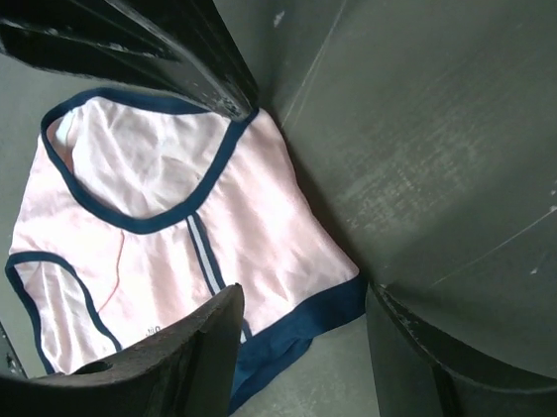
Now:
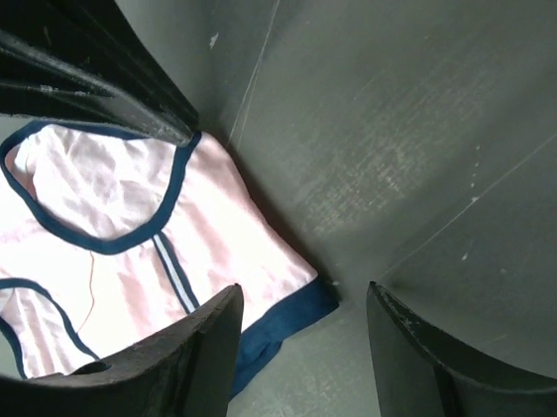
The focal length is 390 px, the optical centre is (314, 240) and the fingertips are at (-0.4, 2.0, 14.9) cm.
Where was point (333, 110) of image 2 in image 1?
[402, 100]
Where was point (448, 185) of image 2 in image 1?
[524, 191]
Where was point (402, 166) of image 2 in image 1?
[473, 166]
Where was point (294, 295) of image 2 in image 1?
[329, 291]
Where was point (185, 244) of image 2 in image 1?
[220, 227]
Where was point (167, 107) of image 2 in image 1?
[231, 77]
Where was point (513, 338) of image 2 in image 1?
out of view
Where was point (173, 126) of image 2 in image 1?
[235, 98]
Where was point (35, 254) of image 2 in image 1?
[66, 228]
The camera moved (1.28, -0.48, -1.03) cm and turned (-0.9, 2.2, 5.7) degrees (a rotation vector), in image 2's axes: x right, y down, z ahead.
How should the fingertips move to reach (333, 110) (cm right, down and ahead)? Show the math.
Same point in image 1: (402, 100)
Lens distortion: small
Corrected for the turn = (402, 100) rotated by (0.9, -2.2, -5.7) degrees = (372, 87)
Parallax in x = 372 - 333 = 39 px
Pixels from centre = 372 - 314 = 58 px
Depth = (focal length * move right - pixels from centre * move ahead) / parallax = (390 * 1.28 - 58 * (-1.03)) / 39 = (499.2 - (-59.74)) / 39 = 558.94 / 39 = 14.3 cm
Right of the camera = (x - centre x) * depth / focal length = (333 - 314) * 14.3 / 390 = 0.7 cm
Down from the camera = (y - centre y) * depth / focal length = (110 - 240) * 14.3 / 390 = -4.8 cm
Offset = (right, down, depth) - fingertips = (0.7, -4.8, 14.3) - (-0.4, 2.0, 14.9) = (1.1, -6.8, -0.6) cm
Between the fingers? no
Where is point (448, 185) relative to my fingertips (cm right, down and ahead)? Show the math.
Same point in image 1: (524, 191)
Lens distortion: small
Corrected for the turn = (524, 191) rotated by (0.9, -2.2, -5.7) degrees = (500, 166)
Parallax in x = 500 - 448 = 52 px
Pixels from centre = 500 - 314 = 186 px
Depth = (focal length * move right - pixels from centre * move ahead) / parallax = (390 * 1.28 - 186 * (-1.03)) / 52 = (499.2 - (-191.58)) / 52 = 690.78 / 52 = 13.3 cm
Right of the camera = (x - centre x) * depth / focal length = (448 - 314) * 13.3 / 390 = 4.6 cm
Down from the camera = (y - centre y) * depth / focal length = (185 - 240) * 13.3 / 390 = -1.9 cm
Offset = (right, down, depth) - fingertips = (4.6, -1.9, 13.3) - (-0.4, 2.0, 14.9) = (5.0, -3.9, -1.6) cm
Between the fingers? no
